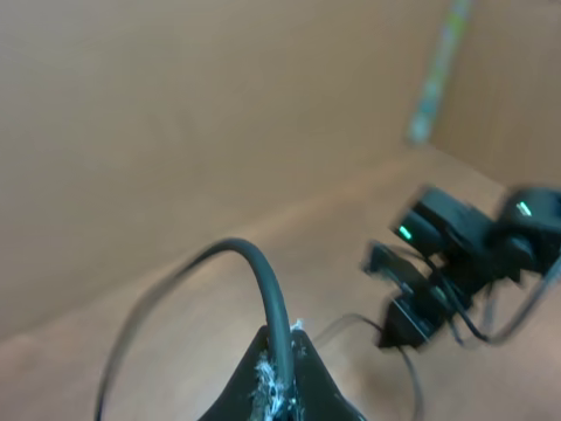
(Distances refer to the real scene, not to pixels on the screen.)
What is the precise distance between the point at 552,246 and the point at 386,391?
391 millimetres

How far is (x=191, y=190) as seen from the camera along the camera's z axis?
730mm

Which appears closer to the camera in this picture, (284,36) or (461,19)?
(284,36)

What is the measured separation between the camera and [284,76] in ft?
2.35

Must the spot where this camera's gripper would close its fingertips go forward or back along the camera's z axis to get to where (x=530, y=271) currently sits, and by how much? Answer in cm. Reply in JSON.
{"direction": "forward", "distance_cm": 25.5}

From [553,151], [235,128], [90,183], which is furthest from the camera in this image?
[553,151]

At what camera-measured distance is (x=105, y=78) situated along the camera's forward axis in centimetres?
52.5

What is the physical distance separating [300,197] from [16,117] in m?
0.62

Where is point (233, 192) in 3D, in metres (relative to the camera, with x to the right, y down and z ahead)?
(-0.099, -0.038, 0.805)

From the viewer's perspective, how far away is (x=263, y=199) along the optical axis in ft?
2.89

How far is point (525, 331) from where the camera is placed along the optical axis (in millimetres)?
697

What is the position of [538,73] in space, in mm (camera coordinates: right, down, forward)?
(589, -314, 848)

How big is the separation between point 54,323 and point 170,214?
27.9cm

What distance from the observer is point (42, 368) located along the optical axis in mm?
622

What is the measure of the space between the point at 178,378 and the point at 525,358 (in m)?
0.60

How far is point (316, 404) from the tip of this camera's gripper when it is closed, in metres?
0.04

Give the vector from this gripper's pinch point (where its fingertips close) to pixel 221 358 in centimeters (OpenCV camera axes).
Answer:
(-10.1, 21.7, 55.0)

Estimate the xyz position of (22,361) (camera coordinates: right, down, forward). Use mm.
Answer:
(-426, 251, 630)

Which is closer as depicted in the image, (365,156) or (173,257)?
(173,257)

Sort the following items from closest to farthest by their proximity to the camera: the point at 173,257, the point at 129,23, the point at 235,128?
the point at 129,23 → the point at 235,128 → the point at 173,257

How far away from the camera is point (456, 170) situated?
106.9cm

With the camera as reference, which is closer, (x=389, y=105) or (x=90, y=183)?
(x=90, y=183)

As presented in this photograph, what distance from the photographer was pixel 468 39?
0.94m

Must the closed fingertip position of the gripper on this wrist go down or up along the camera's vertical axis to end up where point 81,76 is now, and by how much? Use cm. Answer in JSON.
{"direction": "up", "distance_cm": 21.1}

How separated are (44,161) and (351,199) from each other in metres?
0.66

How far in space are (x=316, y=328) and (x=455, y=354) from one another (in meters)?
0.25

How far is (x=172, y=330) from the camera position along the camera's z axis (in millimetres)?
680
